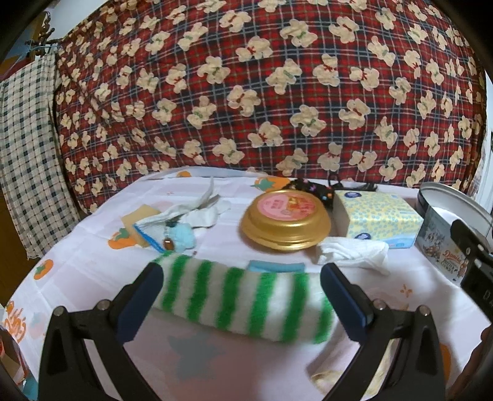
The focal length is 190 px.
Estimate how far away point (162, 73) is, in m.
0.351
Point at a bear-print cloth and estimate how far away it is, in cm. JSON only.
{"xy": [358, 89], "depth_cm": 28.2}
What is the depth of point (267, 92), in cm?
33.9
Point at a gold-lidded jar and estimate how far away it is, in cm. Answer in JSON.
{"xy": [288, 220], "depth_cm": 21.1}
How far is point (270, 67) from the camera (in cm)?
30.8
